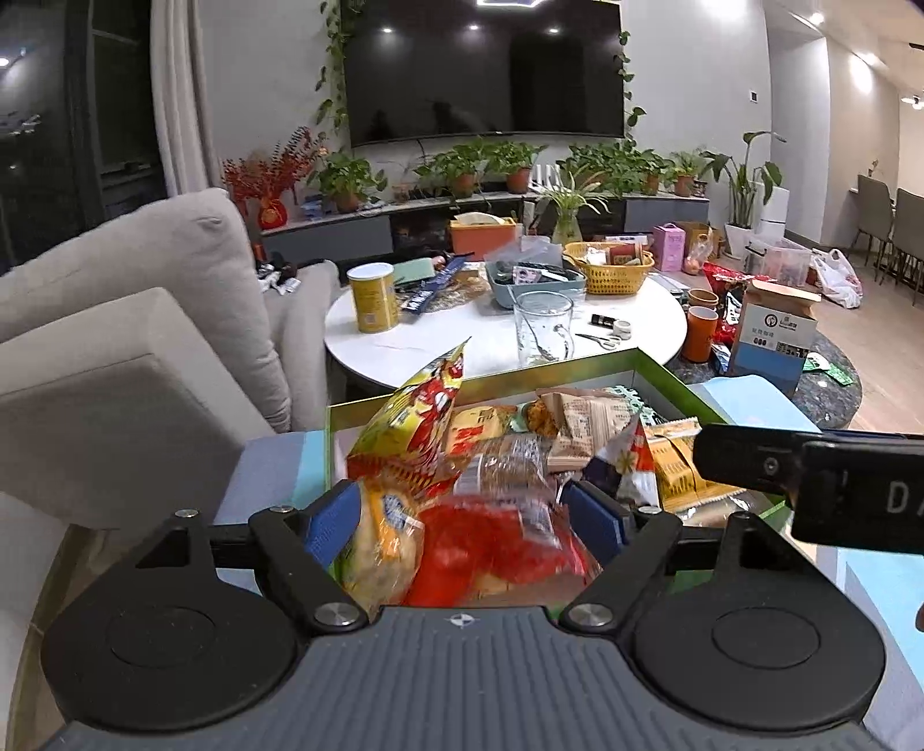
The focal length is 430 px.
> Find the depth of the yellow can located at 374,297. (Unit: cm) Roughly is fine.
77 cm
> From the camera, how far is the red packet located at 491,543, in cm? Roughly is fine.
21 cm
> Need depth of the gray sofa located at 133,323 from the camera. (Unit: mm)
274 mm
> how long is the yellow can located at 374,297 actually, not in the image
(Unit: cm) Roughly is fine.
13 cm
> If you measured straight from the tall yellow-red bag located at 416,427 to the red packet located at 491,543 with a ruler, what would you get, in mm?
73 mm
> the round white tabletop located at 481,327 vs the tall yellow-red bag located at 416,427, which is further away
the round white tabletop
